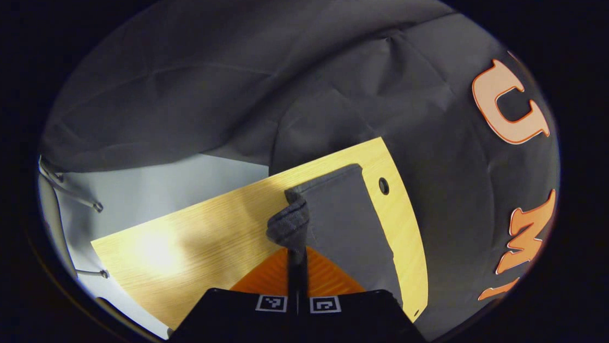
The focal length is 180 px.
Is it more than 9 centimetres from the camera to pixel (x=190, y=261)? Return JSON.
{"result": true}
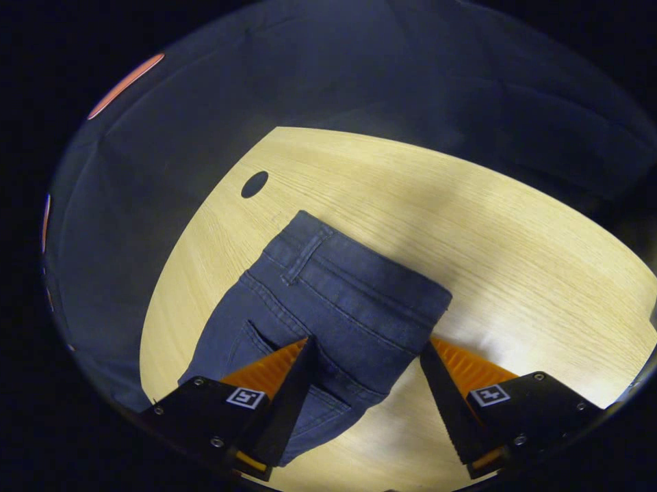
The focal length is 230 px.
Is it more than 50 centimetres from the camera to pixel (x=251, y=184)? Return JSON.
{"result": false}
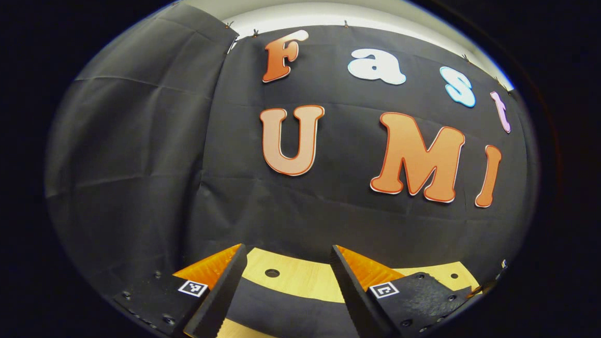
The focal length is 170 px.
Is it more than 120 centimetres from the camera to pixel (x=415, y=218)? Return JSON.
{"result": false}
